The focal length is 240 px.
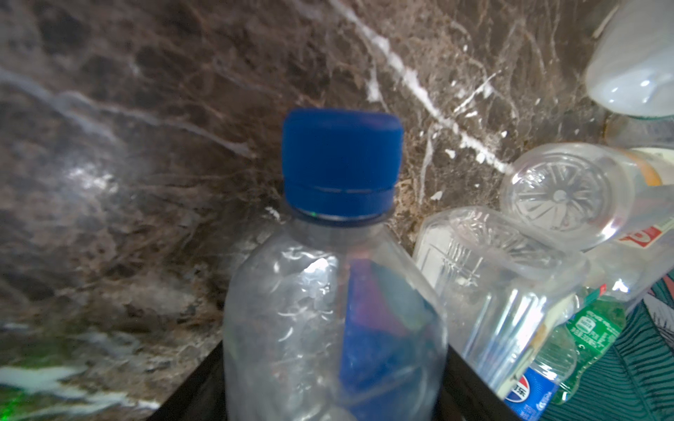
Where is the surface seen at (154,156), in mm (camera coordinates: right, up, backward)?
(-53, 13, -70)

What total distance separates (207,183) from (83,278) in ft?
0.150

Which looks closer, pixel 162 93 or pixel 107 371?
pixel 162 93

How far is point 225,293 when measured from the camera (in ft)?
0.317

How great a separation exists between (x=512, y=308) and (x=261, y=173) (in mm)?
104

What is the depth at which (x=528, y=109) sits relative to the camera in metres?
0.144

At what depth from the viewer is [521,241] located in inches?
4.42

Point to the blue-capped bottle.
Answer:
(335, 309)

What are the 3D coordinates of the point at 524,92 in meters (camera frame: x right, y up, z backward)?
(0.113, 0.061, -0.137)

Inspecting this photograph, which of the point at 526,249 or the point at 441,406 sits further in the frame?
the point at 526,249

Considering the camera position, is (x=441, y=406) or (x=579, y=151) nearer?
(x=441, y=406)

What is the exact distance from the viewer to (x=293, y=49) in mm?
77

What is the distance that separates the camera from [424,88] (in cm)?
10.5

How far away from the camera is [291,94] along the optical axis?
3.20 inches

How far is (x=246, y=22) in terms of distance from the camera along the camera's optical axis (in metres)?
0.069

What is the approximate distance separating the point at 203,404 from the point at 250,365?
14mm

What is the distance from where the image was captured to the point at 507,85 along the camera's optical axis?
0.420 ft

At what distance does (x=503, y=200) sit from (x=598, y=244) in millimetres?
48
